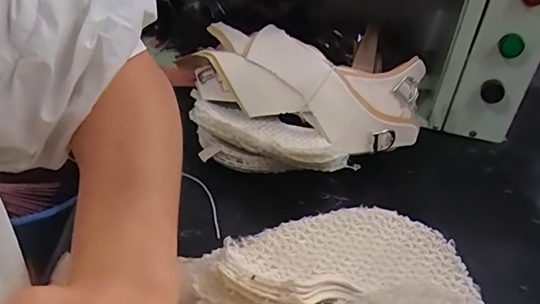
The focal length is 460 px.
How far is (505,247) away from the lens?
599 millimetres

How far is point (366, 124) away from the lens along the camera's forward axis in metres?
0.535

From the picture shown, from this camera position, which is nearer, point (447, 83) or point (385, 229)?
point (385, 229)

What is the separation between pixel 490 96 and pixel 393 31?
0.191 metres

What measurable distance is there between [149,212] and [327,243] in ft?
0.633

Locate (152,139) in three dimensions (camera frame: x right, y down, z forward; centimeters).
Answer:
(-7.3, -0.8, 28.8)

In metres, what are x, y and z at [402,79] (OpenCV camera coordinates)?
(0.152, -0.083, 0.530)

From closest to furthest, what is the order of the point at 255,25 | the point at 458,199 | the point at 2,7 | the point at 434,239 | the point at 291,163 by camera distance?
the point at 2,7 → the point at 434,239 → the point at 291,163 → the point at 458,199 → the point at 255,25

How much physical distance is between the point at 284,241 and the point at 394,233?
104 mm

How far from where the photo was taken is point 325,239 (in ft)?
1.321

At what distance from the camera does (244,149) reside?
52.0 cm

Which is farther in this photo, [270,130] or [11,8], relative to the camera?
[270,130]

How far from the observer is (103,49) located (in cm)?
28.0

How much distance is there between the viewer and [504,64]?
1.999ft

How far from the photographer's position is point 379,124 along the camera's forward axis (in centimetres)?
53.6

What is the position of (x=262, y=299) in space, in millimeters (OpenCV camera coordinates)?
(-5, 107, 336)

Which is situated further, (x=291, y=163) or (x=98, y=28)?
(x=291, y=163)

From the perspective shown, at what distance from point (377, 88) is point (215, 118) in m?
0.196

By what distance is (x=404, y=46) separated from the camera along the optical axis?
2.421ft

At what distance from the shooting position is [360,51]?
2.383 ft

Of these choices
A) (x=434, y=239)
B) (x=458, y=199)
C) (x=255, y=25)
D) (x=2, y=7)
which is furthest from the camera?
(x=255, y=25)

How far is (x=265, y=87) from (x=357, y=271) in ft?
0.825

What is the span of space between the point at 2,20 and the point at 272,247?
249 millimetres
